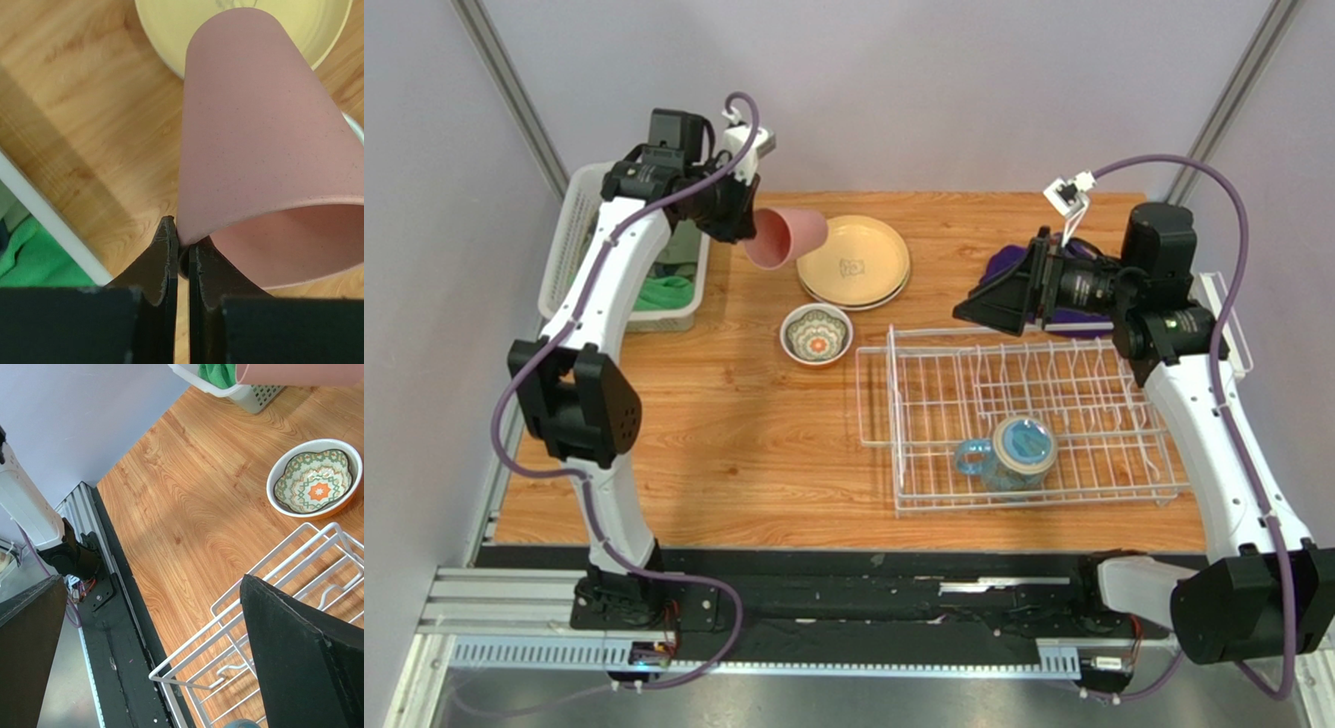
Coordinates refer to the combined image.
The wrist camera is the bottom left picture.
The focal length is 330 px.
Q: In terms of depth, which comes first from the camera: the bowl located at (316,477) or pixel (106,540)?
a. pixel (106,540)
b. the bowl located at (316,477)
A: b. the bowl located at (316,477)
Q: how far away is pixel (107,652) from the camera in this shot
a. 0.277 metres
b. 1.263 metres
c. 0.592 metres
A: c. 0.592 metres
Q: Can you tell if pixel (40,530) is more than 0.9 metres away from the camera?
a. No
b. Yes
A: a. No
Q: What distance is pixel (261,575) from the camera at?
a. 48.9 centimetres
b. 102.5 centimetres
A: a. 48.9 centimetres
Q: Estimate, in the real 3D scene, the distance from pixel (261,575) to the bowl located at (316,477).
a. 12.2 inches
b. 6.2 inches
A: b. 6.2 inches
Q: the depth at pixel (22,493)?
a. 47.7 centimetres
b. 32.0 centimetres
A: a. 47.7 centimetres
